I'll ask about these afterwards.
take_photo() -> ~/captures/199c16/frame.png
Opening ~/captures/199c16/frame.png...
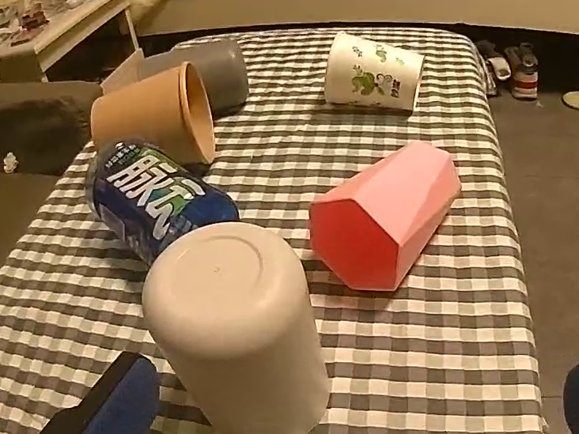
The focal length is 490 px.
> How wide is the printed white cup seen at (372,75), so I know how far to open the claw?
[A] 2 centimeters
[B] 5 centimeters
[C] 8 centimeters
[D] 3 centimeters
C
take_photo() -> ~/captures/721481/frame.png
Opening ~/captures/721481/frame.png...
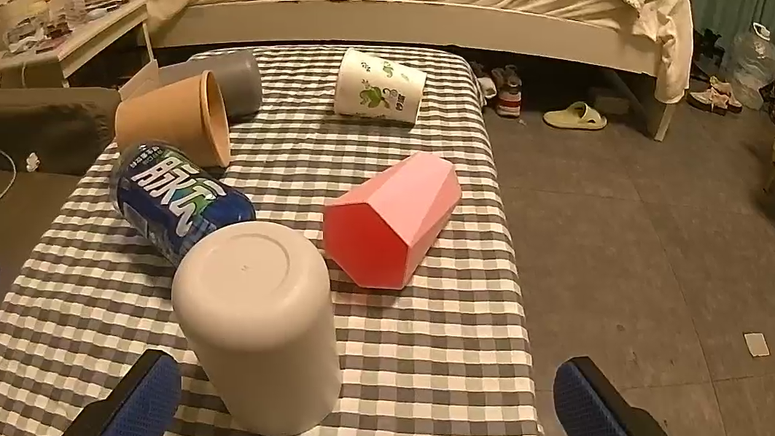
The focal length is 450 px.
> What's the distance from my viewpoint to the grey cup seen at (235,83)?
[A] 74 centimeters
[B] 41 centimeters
B
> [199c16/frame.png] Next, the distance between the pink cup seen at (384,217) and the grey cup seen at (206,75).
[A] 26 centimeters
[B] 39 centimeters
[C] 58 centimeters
A
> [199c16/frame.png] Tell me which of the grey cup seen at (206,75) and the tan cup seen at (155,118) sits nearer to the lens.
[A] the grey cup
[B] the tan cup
B
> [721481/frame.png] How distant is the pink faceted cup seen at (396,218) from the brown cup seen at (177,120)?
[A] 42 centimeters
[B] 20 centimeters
B
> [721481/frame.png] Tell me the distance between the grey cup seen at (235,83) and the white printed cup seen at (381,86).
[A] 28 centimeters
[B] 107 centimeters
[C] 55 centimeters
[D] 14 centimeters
D
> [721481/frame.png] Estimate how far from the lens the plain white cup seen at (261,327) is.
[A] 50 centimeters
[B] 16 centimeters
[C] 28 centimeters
B
